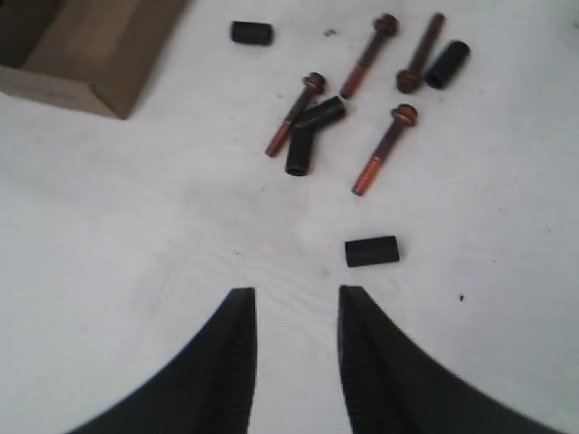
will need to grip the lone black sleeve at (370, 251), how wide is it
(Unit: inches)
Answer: 0.7 in
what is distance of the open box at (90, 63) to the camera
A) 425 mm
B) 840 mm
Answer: A) 425 mm
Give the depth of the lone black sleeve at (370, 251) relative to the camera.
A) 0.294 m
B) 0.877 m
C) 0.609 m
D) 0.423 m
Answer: A) 0.294 m
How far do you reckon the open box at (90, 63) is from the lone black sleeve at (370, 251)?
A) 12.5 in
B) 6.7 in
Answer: A) 12.5 in
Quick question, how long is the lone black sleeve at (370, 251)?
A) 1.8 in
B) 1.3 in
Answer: B) 1.3 in
